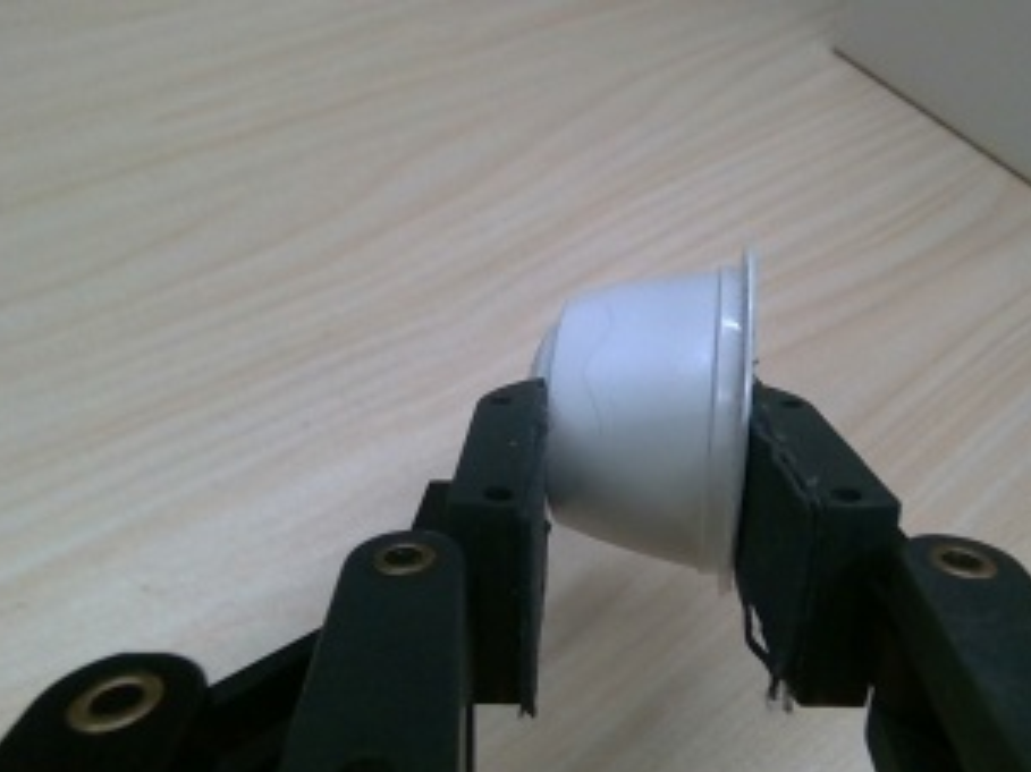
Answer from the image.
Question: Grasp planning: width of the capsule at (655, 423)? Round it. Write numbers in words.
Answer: Three centimetres

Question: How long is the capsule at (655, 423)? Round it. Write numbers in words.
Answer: Four centimetres

